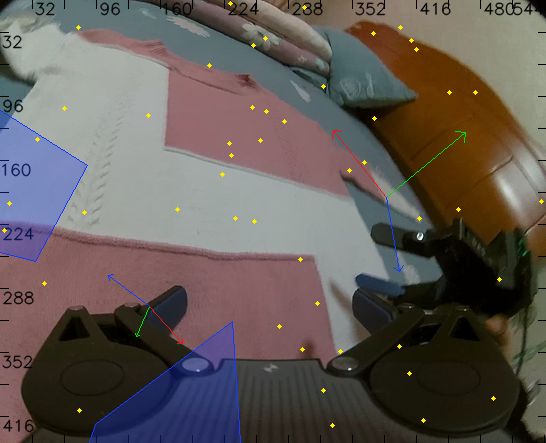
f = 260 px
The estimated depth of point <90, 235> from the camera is 12.5 centimeters.
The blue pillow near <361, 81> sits 91.2 centimeters from the camera.
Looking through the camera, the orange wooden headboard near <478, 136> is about 72.2 centimeters away.
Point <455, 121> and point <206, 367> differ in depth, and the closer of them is point <206, 367>.
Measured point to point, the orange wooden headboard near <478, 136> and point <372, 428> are 115.5 centimeters apart.
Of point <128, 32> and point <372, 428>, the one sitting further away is point <128, 32>.
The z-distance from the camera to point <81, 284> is 10.8 centimeters.
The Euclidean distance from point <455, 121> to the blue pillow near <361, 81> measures 44.6 centimeters.
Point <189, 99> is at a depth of 28.1 centimeters.
